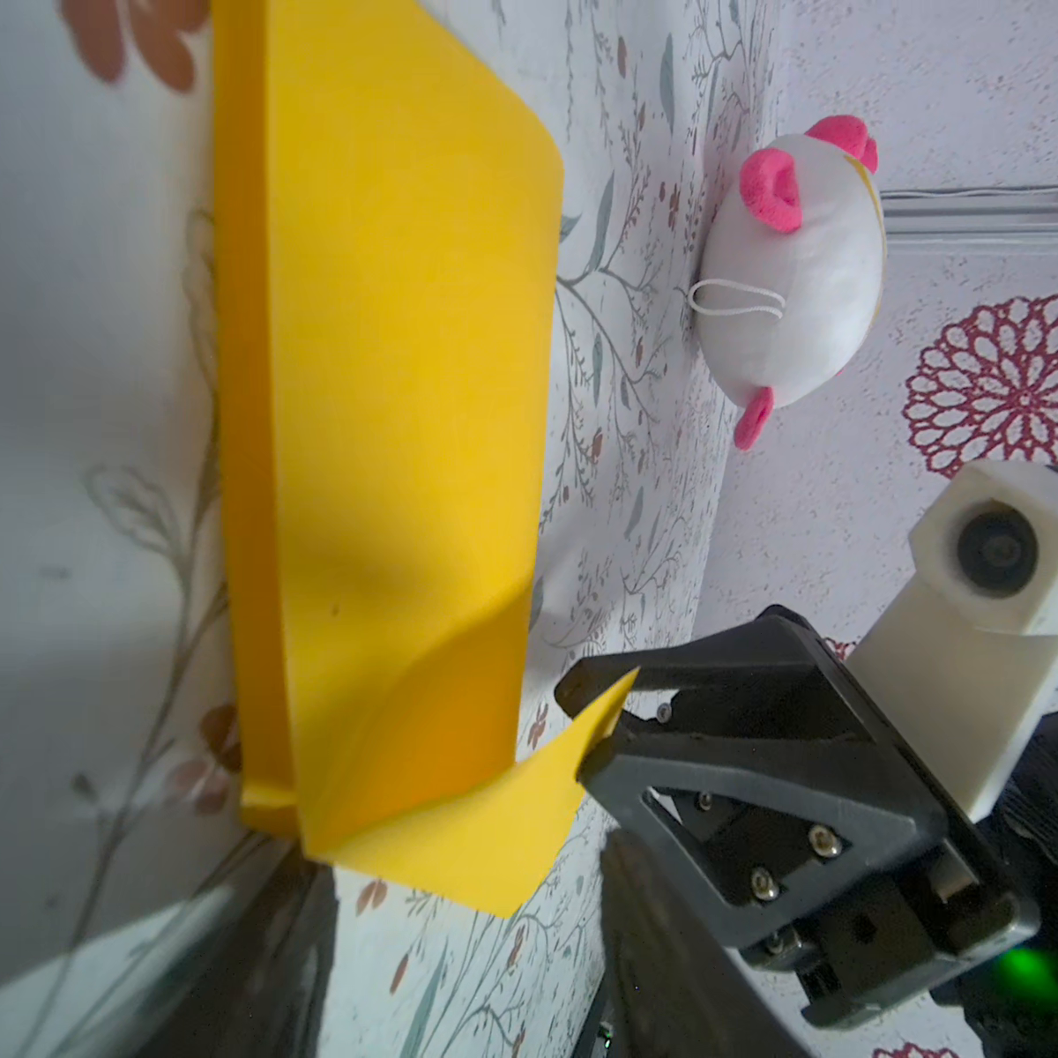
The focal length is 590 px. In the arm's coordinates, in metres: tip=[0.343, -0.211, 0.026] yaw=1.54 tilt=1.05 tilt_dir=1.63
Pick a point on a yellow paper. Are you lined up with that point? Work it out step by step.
Yellow paper: pixel (386, 182)
Where the gripper would land if lowered straight down: (384, 823)
Gap right in the picture ≈ 0.016 m
Gap up in the picture ≈ 0.093 m
Picture right, in the arm's axes = (cos(yaw), sin(yaw)) = (cos(1.54), sin(1.54)) = (0.031, 1.000)
Picture up, in the arm's axes = (-sin(yaw), cos(yaw)) = (-1.000, 0.031)
Move = gap right × picture right + gap up × picture up = 0.016 × (0.031, 1.000) + 0.093 × (-1.000, 0.031) = (-0.093, 0.019) m
Target = tip + move = (0.343, -0.211) + (-0.093, 0.019) = (0.250, -0.192) m
Distance to move = √((-0.093)² + 0.019²) = 0.095 m
Lined up (within 0.02 m)? 0.095 ≥ 0.02, so no
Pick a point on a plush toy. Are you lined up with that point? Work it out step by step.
Plush toy: pixel (786, 292)
Where the gripper would land if lowered straight down: (384, 823)
Gap right in the picture ≈ 0.259 m
Gap up in the picture ≈ 0.074 m
Picture right, in the arm's axes = (cos(yaw), sin(yaw)) = (cos(1.54), sin(1.54)) = (0.031, 1.000)
Picture up, in the arm's axes = (-sin(yaw), cos(yaw)) = (-1.000, 0.031)
Move = gap right × picture right + gap up × picture up = 0.259 × (0.031, 1.000) + 0.074 × (-1.000, 0.031) = (-0.066, 0.261) m
Target = tip + move = (0.343, -0.211) + (-0.066, 0.261) = (0.277, 0.050) m
Distance to move = √((-0.066)² + 0.261²) = 0.269 m
Lined up (within 0.02 m)? 0.269 ≥ 0.02, so no
